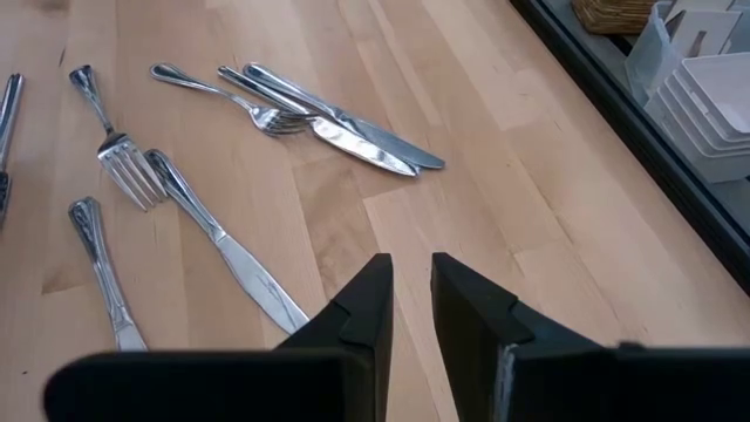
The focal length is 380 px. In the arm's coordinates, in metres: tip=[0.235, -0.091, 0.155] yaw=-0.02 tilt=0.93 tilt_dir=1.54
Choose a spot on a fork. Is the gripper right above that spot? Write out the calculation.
Fork: pixel (125, 165)
Going straight down, the gripper lands at: (387, 371)
Offset right in the picture ~ -0.205 m
Offset up in the picture ~ 0.144 m
Picture right, in the arm's axes = (cos(yaw), sin(yaw)) = (cos(-0.02), sin(-0.02)) = (1.000, -0.020)
Picture up, in the arm's axes = (-sin(yaw), cos(yaw)) = (0.020, 1.000)
Move = offset right * picture right + offset up * picture up = -0.205 * (1.000, -0.020) + 0.144 * (0.020, 1.000) = (-0.202, 0.148) m
Goal = tip + move = (0.235, -0.091) + (-0.202, 0.148) = (0.033, 0.057) m
Length of the move = sqrt((-0.202)**2 + 0.148**2) = 0.250 m
Lined up (within 0.02 m)? 0.250 >= 0.02, so no
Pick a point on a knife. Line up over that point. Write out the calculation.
Knife: pixel (415, 156)
Going straight down, the gripper lands at: (387, 371)
Offset right in the picture ~ 0.026 m
Offset up in the picture ~ 0.169 m
Picture right, in the arm's axes = (cos(yaw), sin(yaw)) = (cos(-0.02), sin(-0.02)) = (1.000, -0.020)
Picture up, in the arm's axes = (-sin(yaw), cos(yaw)) = (0.020, 1.000)
Move = offset right * picture right + offset up * picture up = 0.026 * (1.000, -0.020) + 0.169 * (0.020, 1.000) = (0.029, 0.168) m
Goal = tip + move = (0.235, -0.091) + (0.029, 0.168) = (0.264, 0.077) m
Length of the move = sqrt(0.029**2 + 0.168**2) = 0.170 m
Lined up already (within 0.02 m)? 0.170 >= 0.02, so no
